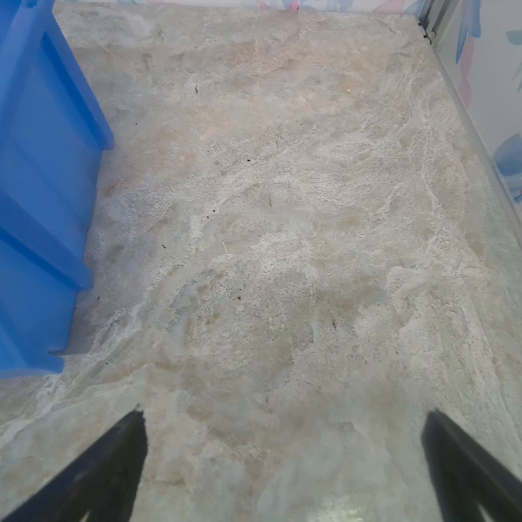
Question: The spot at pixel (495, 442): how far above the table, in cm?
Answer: 0.0 cm

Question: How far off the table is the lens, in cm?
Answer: 22.8 cm

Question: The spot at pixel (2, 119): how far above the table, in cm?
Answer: 11.0 cm

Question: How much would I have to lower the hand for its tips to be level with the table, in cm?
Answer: 12.1 cm

